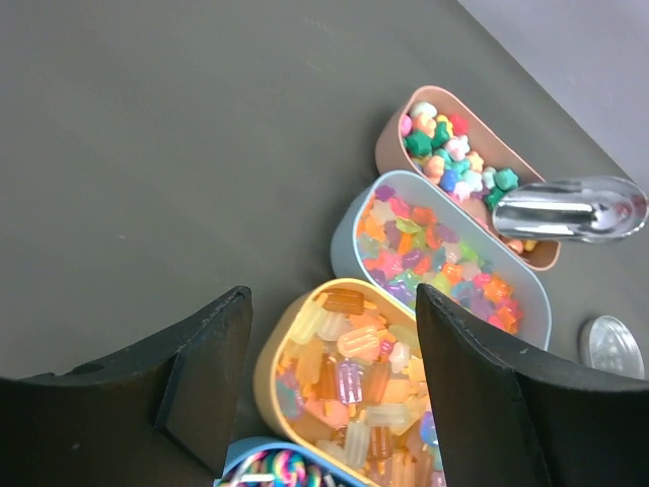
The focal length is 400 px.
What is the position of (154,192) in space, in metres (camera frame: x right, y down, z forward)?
(-0.112, -0.033, 0.252)

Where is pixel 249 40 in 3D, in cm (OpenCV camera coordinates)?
(-6.6, -16.7, 32.2)

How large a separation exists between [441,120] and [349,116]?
0.281ft

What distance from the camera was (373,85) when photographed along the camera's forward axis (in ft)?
1.217

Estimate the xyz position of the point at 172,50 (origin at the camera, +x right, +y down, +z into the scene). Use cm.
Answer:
(-11.5, -14.2, 28.8)

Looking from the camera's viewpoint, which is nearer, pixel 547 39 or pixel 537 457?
pixel 537 457

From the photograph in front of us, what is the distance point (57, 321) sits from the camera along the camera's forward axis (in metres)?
0.210

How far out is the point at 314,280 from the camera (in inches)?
11.23

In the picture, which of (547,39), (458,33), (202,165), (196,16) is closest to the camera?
(202,165)

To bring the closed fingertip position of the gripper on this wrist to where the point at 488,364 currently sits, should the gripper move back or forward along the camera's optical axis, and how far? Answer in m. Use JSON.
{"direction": "back", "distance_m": 0.070}

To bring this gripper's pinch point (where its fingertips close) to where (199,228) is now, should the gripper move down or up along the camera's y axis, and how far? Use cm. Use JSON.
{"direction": "up", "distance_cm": 2.9}

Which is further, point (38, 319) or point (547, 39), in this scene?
point (547, 39)

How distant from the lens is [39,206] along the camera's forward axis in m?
0.222

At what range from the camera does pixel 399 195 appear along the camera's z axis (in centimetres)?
31.6

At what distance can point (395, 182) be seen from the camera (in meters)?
0.306

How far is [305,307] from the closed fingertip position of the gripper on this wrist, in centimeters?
9.6

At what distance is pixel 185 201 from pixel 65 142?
0.251 ft

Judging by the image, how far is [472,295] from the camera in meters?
0.322

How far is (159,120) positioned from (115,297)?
0.123 metres

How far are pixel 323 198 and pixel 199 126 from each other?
4.11 inches

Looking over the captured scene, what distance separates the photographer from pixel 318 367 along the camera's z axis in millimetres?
248

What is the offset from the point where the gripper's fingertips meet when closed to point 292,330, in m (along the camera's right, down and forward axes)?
(-0.023, 0.032, 0.088)

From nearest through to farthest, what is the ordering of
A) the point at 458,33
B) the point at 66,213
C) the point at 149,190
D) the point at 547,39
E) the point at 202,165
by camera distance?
the point at 66,213 < the point at 149,190 < the point at 202,165 < the point at 458,33 < the point at 547,39

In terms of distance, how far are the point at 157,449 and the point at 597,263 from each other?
0.509 metres

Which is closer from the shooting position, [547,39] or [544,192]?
[544,192]

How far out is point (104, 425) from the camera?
57 mm
